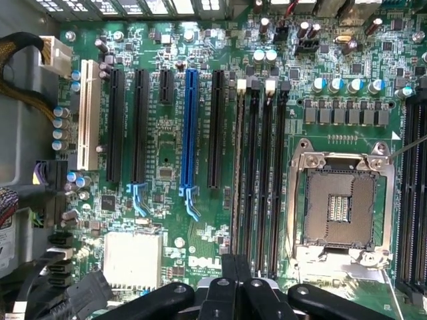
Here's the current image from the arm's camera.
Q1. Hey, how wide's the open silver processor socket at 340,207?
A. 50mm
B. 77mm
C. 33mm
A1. B. 77mm

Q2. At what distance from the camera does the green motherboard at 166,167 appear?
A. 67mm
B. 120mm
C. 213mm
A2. C. 213mm

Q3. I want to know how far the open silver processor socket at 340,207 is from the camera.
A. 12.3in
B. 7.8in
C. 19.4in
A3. B. 7.8in

